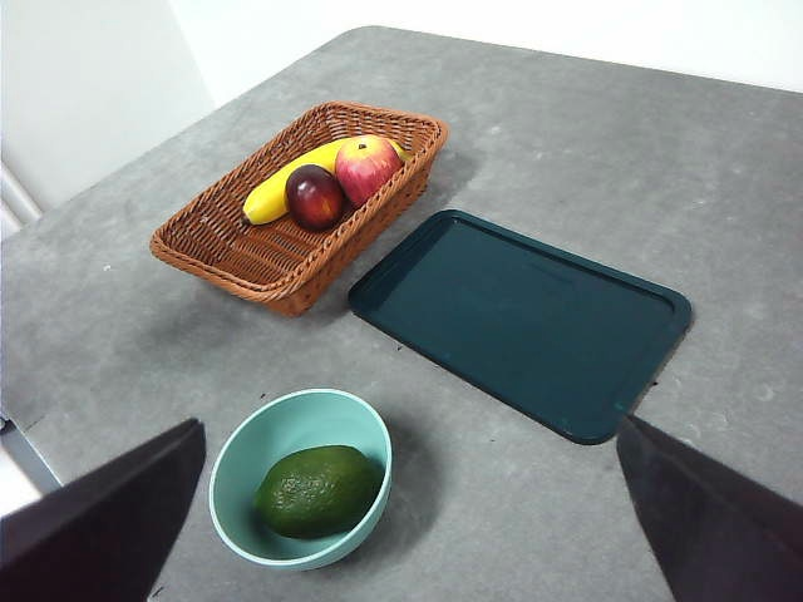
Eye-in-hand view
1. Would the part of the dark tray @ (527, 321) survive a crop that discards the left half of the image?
yes
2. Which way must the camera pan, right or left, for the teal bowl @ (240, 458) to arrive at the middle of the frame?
left
